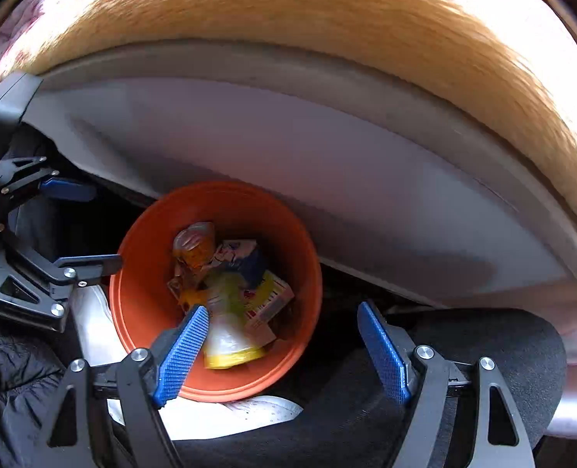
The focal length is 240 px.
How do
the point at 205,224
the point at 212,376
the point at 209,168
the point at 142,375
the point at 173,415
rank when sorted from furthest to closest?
the point at 205,224, the point at 209,168, the point at 212,376, the point at 173,415, the point at 142,375

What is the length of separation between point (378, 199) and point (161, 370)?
189mm

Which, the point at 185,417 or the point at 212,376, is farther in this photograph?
the point at 212,376

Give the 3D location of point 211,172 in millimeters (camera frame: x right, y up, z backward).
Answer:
(-88, 71, -257)

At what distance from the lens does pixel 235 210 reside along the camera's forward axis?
28.7cm

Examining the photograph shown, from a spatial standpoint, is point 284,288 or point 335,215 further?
point 284,288

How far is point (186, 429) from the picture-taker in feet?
0.520

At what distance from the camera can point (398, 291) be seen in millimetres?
362

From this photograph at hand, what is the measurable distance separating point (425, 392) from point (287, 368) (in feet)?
0.532

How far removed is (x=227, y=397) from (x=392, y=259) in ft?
0.801

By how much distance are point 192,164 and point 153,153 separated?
6.3 cm

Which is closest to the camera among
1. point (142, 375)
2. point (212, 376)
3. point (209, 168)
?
point (142, 375)

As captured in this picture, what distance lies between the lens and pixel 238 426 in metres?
0.180

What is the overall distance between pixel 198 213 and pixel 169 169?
79mm

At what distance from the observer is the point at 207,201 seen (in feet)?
0.882

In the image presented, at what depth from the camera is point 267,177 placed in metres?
0.228

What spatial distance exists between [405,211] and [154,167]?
0.319 meters

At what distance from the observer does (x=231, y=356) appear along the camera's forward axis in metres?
0.219

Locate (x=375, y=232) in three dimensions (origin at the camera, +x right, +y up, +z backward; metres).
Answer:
(0.092, 0.002, -0.241)

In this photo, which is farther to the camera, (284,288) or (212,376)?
(284,288)

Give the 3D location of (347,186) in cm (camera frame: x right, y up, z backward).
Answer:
(4.9, 4.0, -19.2)

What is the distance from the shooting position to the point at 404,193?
168mm

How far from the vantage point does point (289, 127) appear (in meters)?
0.156
